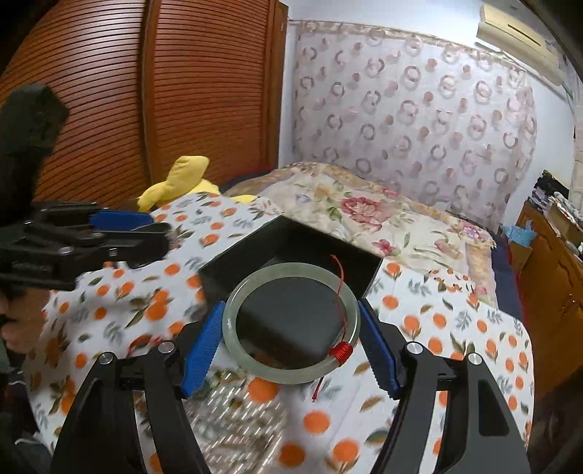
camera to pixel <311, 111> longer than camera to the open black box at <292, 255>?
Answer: Yes
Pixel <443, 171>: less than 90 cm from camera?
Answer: No
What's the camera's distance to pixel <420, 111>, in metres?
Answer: 1.364 m
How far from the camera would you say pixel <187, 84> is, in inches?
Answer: 25.7 in
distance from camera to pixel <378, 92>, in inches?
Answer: 57.6 in
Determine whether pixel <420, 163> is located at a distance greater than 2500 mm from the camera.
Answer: No
